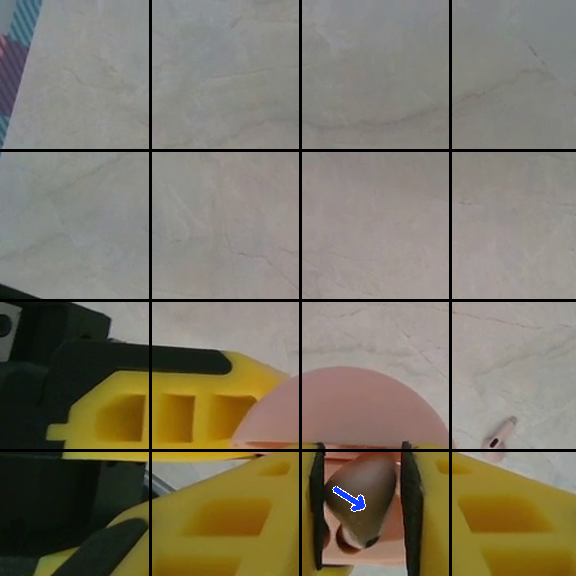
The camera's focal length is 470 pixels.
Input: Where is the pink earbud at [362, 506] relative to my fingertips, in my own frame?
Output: Left by 0.000 metres, down by 0.002 metres, back by 0.007 metres.
